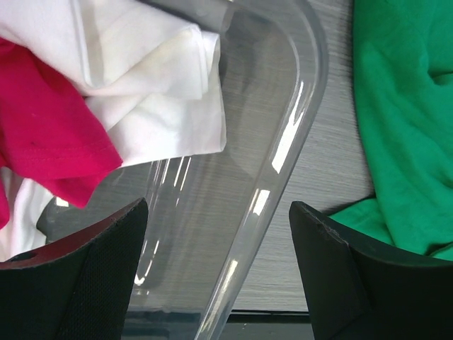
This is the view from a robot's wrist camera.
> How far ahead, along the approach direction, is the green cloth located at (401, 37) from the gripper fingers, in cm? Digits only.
11.0
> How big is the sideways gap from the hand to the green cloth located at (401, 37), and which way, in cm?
right by 12.5
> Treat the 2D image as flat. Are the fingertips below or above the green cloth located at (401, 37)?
below
